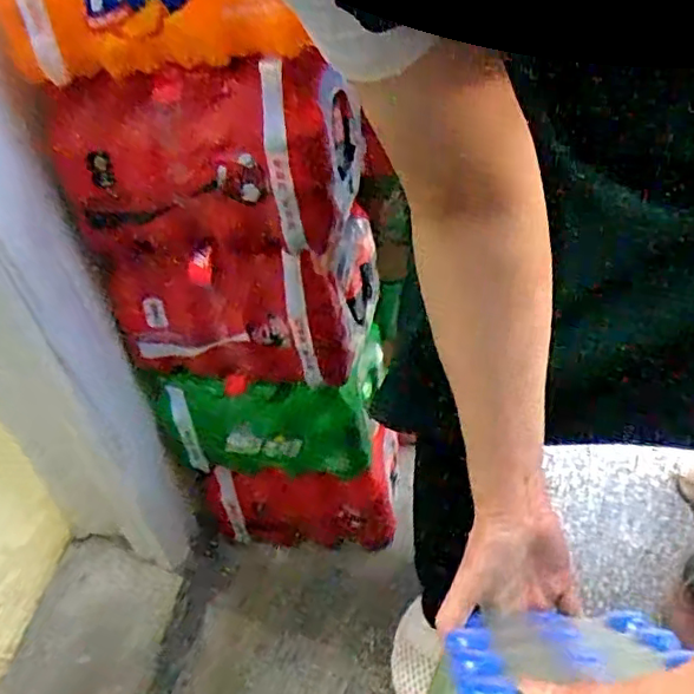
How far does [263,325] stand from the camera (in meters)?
0.691

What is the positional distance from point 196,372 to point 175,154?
10.24 inches

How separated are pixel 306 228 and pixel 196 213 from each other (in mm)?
106

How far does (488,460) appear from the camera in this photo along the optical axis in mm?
512

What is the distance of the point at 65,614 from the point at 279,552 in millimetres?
284

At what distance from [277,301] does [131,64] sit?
240 mm

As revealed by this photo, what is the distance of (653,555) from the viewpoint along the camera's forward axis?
0.900m

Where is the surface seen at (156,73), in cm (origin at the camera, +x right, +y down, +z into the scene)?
(-15.0, -21.5, 55.2)

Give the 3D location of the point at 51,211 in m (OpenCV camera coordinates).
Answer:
(-0.280, -0.128, 0.664)

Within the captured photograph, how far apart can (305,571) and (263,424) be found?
0.903 ft

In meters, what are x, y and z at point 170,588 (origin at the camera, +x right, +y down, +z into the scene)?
(-0.229, 0.313, 0.908)

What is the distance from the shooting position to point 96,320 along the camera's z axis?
730 mm

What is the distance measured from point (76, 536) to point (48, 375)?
31.8 centimetres

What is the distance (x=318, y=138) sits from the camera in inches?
23.24

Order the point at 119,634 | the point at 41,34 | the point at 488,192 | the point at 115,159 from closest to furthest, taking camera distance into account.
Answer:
the point at 488,192 < the point at 41,34 < the point at 115,159 < the point at 119,634

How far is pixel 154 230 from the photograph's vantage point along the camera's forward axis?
0.662 m

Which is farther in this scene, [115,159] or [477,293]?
[115,159]

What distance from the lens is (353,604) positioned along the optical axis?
90.7cm

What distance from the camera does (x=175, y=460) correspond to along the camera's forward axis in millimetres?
882

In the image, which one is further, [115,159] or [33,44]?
[115,159]

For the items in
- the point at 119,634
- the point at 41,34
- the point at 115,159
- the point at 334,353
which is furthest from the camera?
the point at 119,634

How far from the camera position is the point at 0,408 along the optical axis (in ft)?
2.399

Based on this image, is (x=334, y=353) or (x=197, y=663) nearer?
(x=334, y=353)
